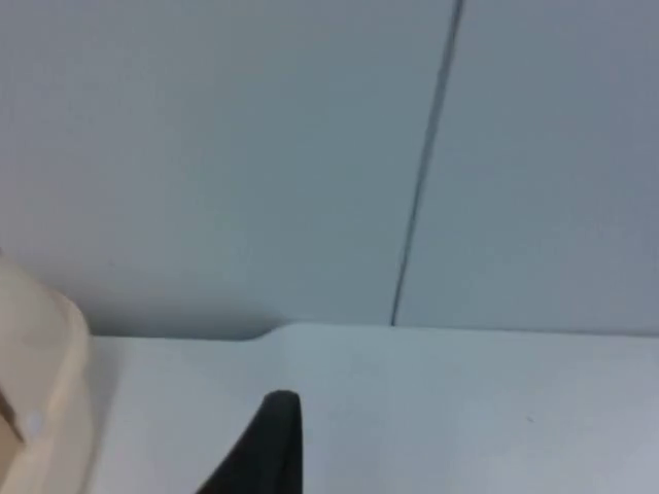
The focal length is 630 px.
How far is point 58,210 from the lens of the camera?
22.11 inches

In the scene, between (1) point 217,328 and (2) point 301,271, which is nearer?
(2) point 301,271

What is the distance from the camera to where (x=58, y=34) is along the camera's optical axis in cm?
43.7

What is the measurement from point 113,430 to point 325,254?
0.830 ft

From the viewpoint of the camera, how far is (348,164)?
513mm

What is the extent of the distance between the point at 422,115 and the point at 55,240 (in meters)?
0.356

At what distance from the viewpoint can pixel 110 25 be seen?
1.413 ft

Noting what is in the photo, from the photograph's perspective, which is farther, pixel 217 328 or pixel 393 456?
pixel 217 328

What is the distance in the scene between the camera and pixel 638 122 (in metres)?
0.478

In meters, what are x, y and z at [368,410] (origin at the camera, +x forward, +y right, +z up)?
(0.604, 0.038, -0.140)

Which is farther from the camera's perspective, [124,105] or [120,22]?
[124,105]

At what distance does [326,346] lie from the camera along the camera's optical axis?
0.660 metres

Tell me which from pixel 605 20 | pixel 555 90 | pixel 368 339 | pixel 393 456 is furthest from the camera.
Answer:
pixel 368 339

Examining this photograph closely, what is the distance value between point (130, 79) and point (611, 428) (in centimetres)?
52.3

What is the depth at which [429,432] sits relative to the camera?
58.9 cm

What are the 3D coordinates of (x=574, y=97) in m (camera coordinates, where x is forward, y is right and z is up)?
(0.461, 0.179, 0.123)

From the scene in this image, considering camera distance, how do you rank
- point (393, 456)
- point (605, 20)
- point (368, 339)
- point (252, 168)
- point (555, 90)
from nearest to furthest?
point (605, 20) < point (555, 90) < point (252, 168) < point (393, 456) < point (368, 339)

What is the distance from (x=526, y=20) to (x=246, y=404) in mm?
408

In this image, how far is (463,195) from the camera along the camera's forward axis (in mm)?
536

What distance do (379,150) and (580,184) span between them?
17.2cm

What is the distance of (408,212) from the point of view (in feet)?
1.810

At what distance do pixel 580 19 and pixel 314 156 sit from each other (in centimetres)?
21.2

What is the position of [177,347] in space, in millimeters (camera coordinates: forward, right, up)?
(652, -156, -85)
